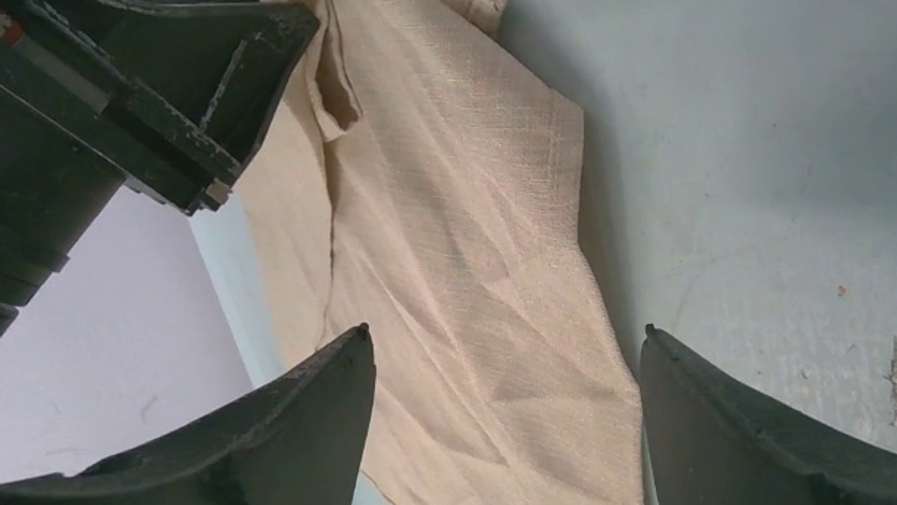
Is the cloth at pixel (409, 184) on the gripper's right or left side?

It's left for the cloth at pixel (409, 184).

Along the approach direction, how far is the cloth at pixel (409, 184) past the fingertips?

Approximately 0.137m.

